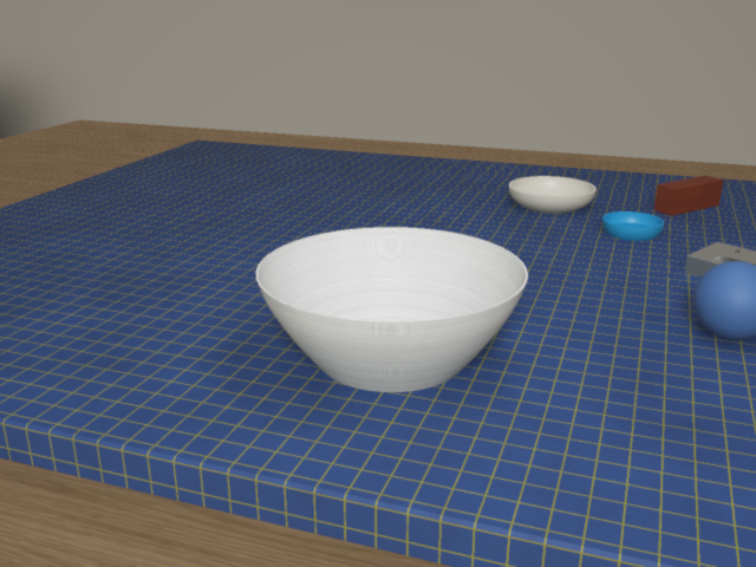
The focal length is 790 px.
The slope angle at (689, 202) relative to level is 90 degrees.
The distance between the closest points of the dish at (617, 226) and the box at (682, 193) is 57 millimetres.
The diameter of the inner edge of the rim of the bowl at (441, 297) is 176 millimetres.
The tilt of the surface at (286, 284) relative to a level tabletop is 62 degrees.
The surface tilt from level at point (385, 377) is 54 degrees.
